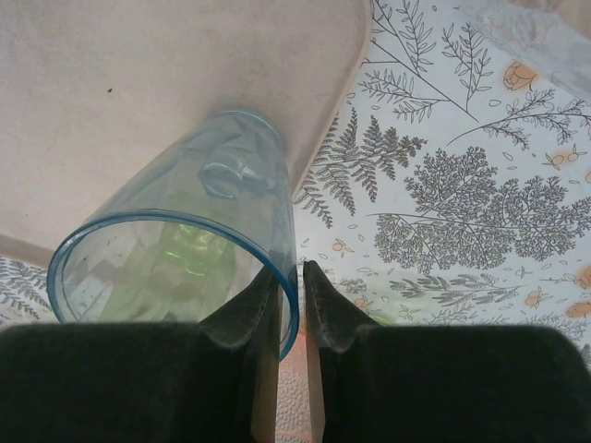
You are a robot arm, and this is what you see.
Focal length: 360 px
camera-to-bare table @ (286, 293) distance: not visible
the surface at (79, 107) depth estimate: 0.224 m
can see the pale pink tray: yes
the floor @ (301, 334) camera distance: floor not visible
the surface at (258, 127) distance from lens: 0.220 m
